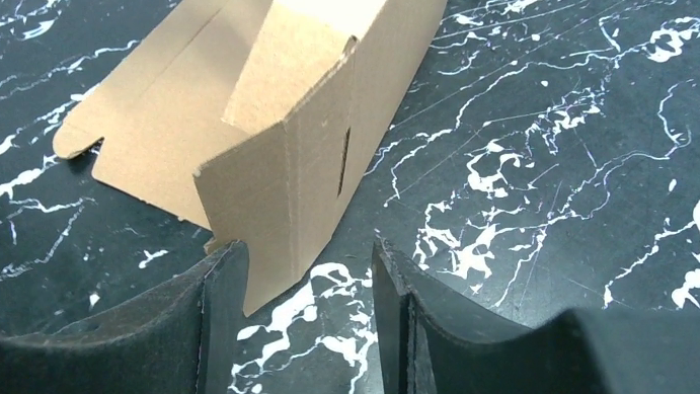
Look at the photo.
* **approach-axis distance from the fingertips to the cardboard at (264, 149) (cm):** 1.9
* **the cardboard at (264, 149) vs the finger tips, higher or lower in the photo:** higher
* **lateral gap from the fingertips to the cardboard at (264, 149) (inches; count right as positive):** -0.5
